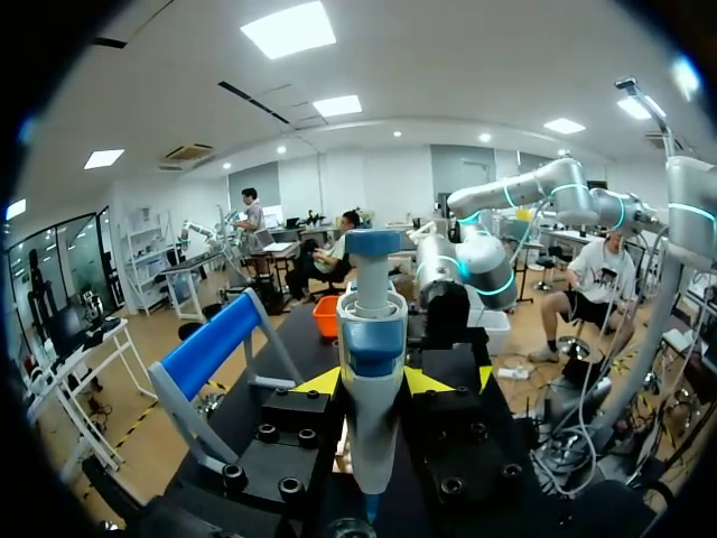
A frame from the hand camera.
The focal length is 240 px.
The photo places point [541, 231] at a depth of 3.20 meters.
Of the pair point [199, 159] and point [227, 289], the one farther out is point [199, 159].
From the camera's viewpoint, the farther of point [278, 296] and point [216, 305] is point [278, 296].
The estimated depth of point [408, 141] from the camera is 4.65 meters.
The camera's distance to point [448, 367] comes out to 0.58 meters.
